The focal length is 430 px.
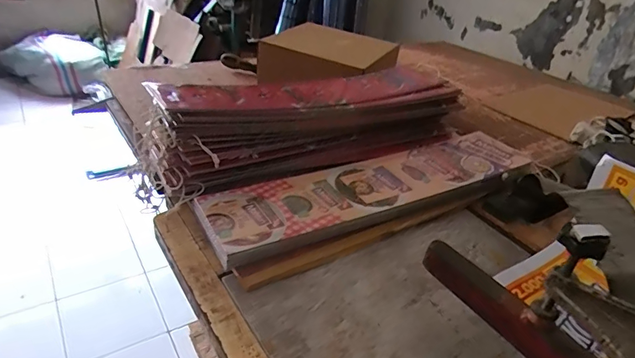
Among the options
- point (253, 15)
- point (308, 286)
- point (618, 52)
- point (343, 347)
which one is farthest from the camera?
point (253, 15)

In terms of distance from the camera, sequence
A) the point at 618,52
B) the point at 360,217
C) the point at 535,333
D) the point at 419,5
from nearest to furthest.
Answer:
the point at 535,333 < the point at 360,217 < the point at 618,52 < the point at 419,5

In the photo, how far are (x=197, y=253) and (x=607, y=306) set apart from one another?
0.437 m

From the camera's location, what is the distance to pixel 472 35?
6.901ft

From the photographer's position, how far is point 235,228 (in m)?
0.542

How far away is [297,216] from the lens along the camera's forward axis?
1.897ft

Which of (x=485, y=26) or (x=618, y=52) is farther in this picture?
(x=485, y=26)

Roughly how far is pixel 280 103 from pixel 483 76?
0.863 m

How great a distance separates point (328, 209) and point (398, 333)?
0.193 m

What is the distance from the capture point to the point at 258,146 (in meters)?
0.659

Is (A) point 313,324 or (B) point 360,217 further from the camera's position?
(B) point 360,217

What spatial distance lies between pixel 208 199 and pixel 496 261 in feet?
1.356

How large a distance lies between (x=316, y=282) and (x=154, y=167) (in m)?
0.328

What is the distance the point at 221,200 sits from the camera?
23.11 inches

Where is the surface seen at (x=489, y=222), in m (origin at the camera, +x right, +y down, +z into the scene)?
(0.272, 0.069, 0.677)

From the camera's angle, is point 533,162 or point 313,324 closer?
point 313,324

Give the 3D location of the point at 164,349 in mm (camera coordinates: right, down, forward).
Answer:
(-519, 579, 1454)

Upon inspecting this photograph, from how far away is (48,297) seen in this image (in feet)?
5.077

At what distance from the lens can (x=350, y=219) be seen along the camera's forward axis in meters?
0.588

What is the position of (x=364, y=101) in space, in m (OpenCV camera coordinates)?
(0.083, -0.137, 0.761)

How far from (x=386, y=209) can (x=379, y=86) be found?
0.308 metres

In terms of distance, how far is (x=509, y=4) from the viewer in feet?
6.211

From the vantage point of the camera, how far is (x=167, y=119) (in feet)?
1.942
